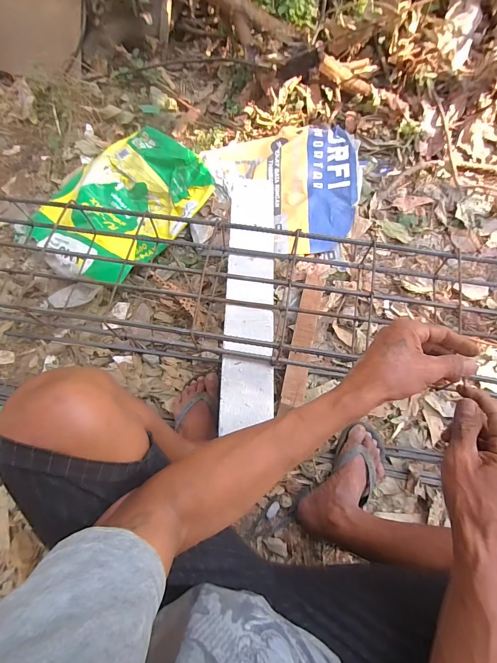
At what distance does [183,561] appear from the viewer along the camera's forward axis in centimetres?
38.9

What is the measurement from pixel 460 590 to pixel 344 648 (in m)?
0.163

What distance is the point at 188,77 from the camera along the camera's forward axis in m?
1.031

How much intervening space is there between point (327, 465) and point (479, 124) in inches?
39.25

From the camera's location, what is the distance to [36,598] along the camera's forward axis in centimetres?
18.8

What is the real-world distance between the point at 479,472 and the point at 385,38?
1150 millimetres

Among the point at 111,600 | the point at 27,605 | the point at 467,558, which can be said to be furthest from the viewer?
the point at 467,558

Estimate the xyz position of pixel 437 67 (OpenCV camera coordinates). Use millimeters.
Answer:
(530, -739, 896)

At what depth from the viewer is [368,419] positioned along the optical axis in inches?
29.09

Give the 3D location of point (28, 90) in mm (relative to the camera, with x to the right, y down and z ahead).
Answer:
(-663, -725, 962)

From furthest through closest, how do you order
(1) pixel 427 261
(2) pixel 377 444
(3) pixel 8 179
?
(3) pixel 8 179
(1) pixel 427 261
(2) pixel 377 444

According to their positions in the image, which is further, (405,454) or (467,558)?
(405,454)

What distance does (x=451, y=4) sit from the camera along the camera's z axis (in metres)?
0.882

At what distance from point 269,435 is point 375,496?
1.656 ft

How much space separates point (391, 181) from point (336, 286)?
358mm

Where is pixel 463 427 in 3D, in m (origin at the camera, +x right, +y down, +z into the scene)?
(0.234, 0.104, 0.348)

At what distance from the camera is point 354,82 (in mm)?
926

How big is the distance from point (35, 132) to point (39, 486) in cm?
110.7

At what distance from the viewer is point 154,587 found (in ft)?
0.782

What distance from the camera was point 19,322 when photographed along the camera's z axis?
2.732 feet

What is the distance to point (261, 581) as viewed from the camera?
0.421 metres

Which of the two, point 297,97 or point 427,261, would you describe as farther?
point 297,97

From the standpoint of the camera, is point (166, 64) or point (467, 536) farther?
point (166, 64)
